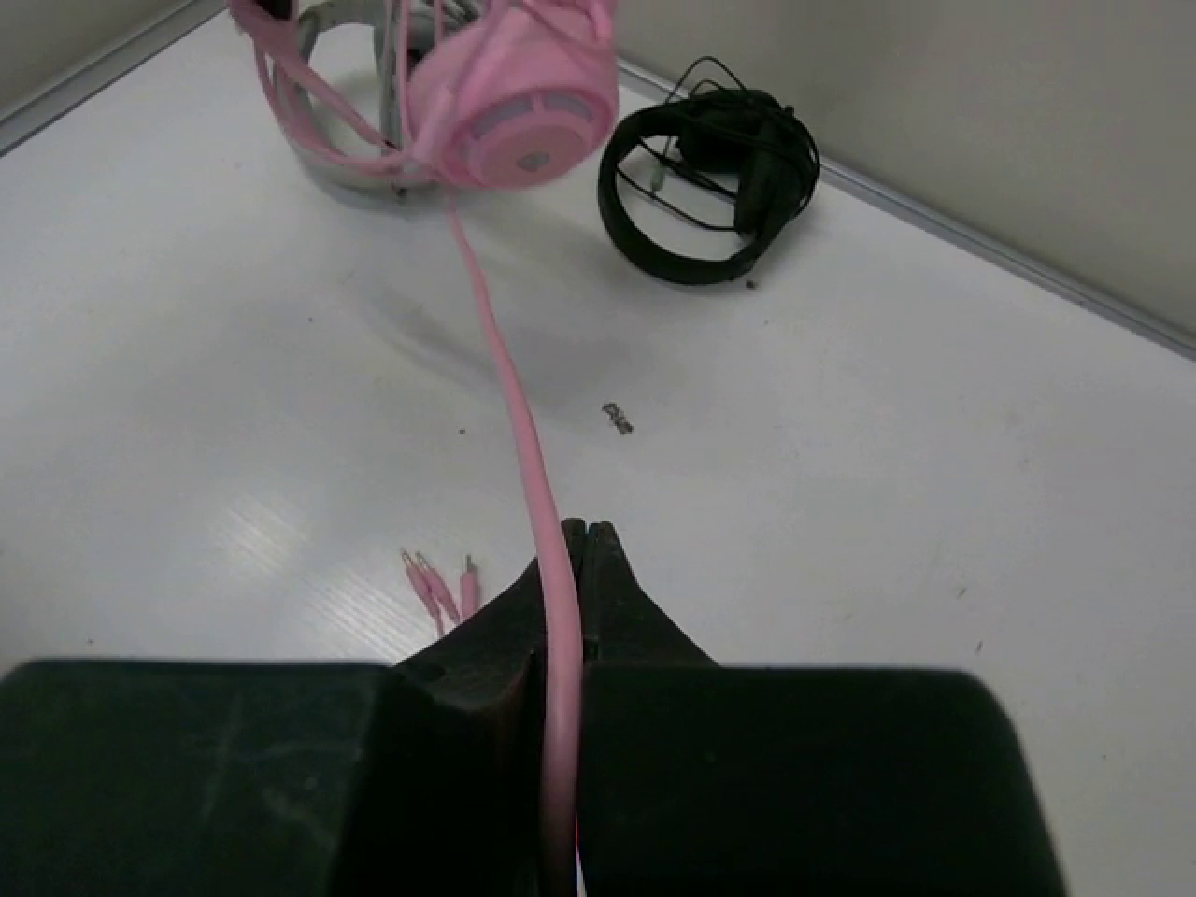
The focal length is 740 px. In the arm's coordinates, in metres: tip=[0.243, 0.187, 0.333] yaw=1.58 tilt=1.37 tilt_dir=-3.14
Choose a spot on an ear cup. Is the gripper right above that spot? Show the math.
Ear cup: at (537, 101)
Going straight down, the gripper lands at: (573, 735)
Offset right in the image ~ -0.028 m
Offset up in the image ~ 0.245 m
Image right, in the arm's axes = (cos(yaw), sin(yaw)) = (cos(1.58), sin(1.58)) = (-0.009, 1.000)
Image up, in the arm's axes = (-sin(yaw), cos(yaw)) = (-1.000, -0.009)
Move = offset right * image right + offset up * image up = -0.028 * (-0.009, 1.000) + 0.245 * (-1.000, -0.009) = (-0.245, -0.030) m
Target = tip + move = (0.243, 0.187) + (-0.245, -0.030) = (-0.002, 0.157) m
Length of the move = sqrt((-0.245)**2 + (-0.030)**2) = 0.247 m
Lined up (within 0.02 m)? 0.247 >= 0.02, so no
